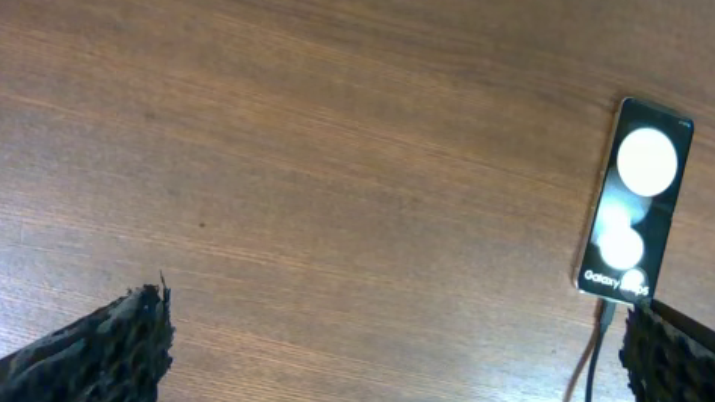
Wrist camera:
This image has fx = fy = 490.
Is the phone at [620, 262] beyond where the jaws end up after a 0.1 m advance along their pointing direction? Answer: yep
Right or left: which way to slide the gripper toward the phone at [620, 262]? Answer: Right, no doubt.
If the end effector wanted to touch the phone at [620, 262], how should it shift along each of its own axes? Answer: Shift 0.173 m to the right, 0.184 m down and 0.246 m forward.
